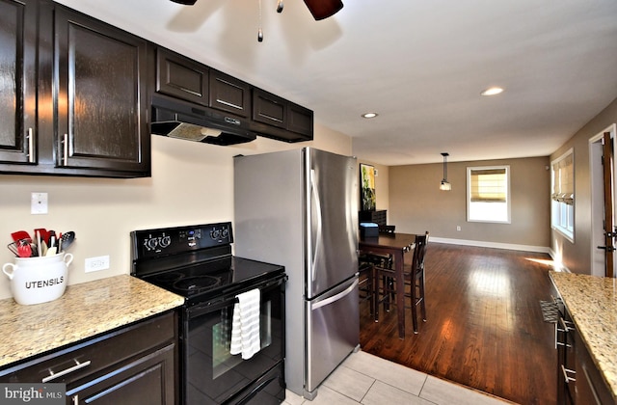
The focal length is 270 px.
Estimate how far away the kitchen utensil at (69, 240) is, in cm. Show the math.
Edges: (66, 232), (66, 250)
Physical span ~ 9.6 cm
Apparent span = 250 - 232 = 18 px
Distance = focal length * physical span / apparent span = 270 * 9.6 / 18 = 144.0 cm
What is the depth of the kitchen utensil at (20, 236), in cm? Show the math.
Edges: (11, 236), (30, 235)
Physical span ~ 9.2 cm
Apparent span = sqrt((30 - 11)**2 + (236 - 235)**2) = 19 px
Distance = focal length * physical span / apparent span = 270 * 9.2 / 19 = 130.7 cm
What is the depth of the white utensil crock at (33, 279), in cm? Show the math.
Edges: (2, 271), (69, 271)
Physical span ~ 30.4 cm
Apparent span = 69 - 2 = 67 px
Distance = focal length * physical span / apparent span = 270 * 30.4 / 67 = 122.5 cm
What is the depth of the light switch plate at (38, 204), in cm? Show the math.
Edges: (39, 192), (39, 214)
Physical span ~ 11.5 cm
Apparent span = 214 - 192 = 22 px
Distance = focal length * physical span / apparent span = 270 * 11.5 / 22 = 141.1 cm
